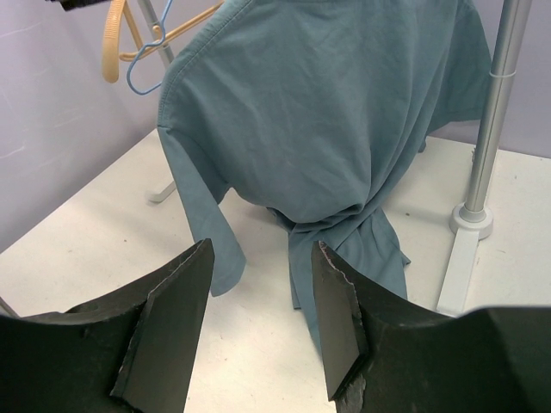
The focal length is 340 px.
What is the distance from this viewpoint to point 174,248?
0.624 meters

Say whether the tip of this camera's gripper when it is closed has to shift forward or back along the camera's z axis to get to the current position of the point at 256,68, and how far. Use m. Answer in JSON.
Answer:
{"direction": "forward", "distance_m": 0.215}

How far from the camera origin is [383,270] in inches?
19.00

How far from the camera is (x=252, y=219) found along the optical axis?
0.632m

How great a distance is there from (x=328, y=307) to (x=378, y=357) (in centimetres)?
5.2

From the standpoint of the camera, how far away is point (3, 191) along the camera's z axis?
2.327 feet

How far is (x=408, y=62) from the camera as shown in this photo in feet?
1.310

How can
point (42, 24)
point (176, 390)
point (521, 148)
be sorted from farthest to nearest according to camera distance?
1. point (42, 24)
2. point (521, 148)
3. point (176, 390)

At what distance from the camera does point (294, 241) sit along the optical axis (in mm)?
558

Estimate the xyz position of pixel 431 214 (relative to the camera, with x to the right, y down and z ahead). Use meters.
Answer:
(0.259, 0.005, 0.557)

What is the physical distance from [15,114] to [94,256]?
0.344m

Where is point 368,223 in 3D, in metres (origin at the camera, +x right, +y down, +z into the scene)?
(0.145, 0.018, 0.527)

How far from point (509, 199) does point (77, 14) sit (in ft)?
3.048

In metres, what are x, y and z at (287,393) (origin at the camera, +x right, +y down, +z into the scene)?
(0.015, 0.229, 0.421)

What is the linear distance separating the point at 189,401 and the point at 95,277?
309 millimetres

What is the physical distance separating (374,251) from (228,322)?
24.3 centimetres

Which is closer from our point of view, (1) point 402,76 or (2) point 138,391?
(2) point 138,391

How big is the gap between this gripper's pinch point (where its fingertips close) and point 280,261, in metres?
0.414

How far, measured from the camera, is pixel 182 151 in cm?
38.2

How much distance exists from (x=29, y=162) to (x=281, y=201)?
608 millimetres

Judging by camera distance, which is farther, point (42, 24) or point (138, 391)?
point (42, 24)

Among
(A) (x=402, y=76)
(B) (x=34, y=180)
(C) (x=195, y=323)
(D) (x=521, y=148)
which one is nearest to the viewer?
(C) (x=195, y=323)

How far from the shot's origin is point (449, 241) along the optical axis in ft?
1.699

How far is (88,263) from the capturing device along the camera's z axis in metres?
0.641

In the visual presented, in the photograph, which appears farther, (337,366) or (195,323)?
(195,323)

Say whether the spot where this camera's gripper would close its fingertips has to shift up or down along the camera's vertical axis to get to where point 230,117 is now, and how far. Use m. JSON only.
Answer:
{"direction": "up", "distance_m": 0.125}

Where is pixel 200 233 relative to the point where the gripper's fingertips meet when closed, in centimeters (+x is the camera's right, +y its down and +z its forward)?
(-8.2, 0.9, 24.6)
